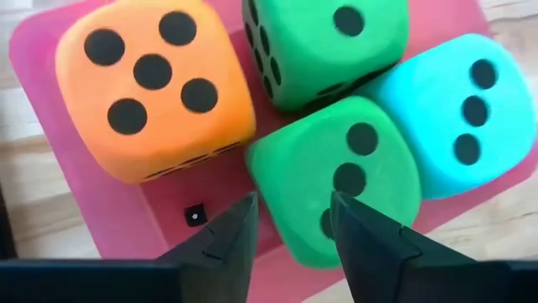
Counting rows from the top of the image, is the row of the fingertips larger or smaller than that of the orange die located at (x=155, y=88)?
Larger.
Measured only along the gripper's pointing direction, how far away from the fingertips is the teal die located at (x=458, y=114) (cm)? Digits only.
5
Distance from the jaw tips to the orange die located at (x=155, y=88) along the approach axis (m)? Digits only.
0.03
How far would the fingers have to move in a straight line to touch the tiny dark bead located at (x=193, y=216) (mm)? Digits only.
114
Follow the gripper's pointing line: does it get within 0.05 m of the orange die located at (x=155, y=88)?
No.
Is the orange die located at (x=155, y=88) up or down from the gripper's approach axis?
up
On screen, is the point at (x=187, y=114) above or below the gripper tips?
Above.
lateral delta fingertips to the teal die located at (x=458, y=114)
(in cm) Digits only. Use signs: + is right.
9
